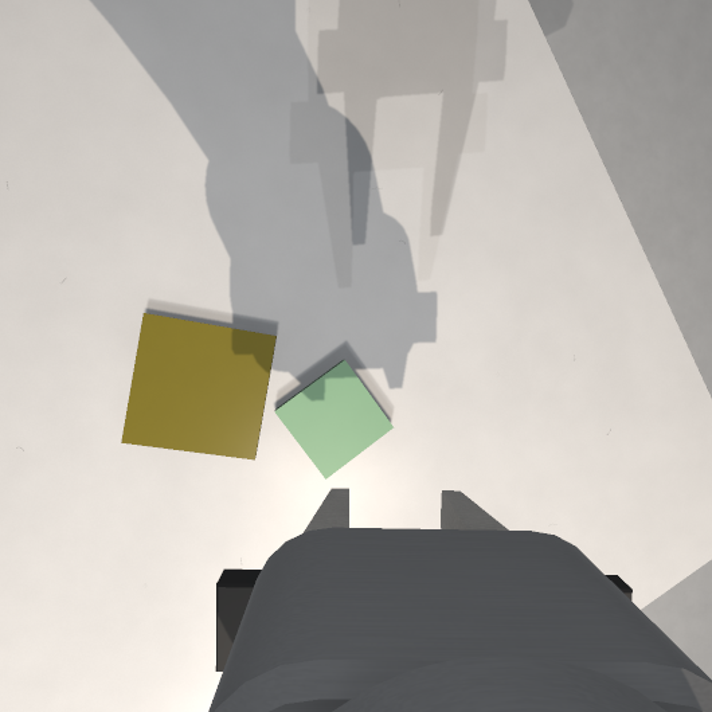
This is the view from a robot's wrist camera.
Q: Am I right that the surface at (687, 27) is closer to the camera than the surface at (535, 376), or not? True or false?
A: false
Q: The tile near (333, 418) is less than 10 cm from camera, true? True or false?
A: false
Q: Relative to the camera, is the surface at (219, 528) nearer than the surface at (593, 105)? True or false?
A: true
Q: How far from the camera would you say the surface at (632, 66) is? Give it in cm. Round it. Number only.
A: 103
Q: Work out how far the surface at (251, 132) is from the camera's viewpoint. Give it in cm. Round it. Number only.
A: 21
Q: In the actual world, the tile near (333, 418) is how far from the surface at (535, 376)? Give it in cm. Round it. Number only.
A: 12
Q: Range to the surface at (58, 466)? Give it in cm. Round it. Number only.
A: 20
